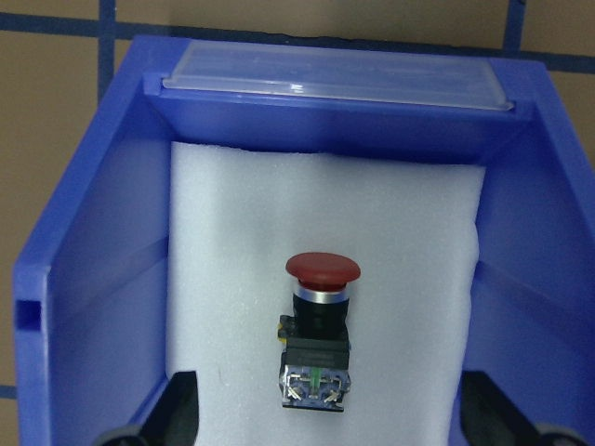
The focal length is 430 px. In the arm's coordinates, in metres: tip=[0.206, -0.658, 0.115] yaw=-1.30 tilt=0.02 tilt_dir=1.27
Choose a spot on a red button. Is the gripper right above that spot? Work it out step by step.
Red button: at (321, 271)
Going straight down, the gripper lands at: (326, 324)
Error right in the picture ≈ -0.002 m
Error up in the picture ≈ 0.029 m
Picture right, in the arm's axes = (cos(yaw), sin(yaw)) = (cos(-1.30), sin(-1.30)) = (0.267, -0.964)
Picture up, in the arm's axes = (-sin(yaw), cos(yaw)) = (0.964, 0.267)
Move = error right × picture right + error up × picture up = -0.002 × (0.267, -0.964) + 0.029 × (0.964, 0.267) = (0.027, 0.010) m
Target = tip + move = (0.206, -0.658) + (0.027, 0.010) = (0.233, -0.648) m
Distance to move = √(0.027² + 0.010²) = 0.029 m
Lined up (within 0.02 m)? 0.029 ≥ 0.02, so no
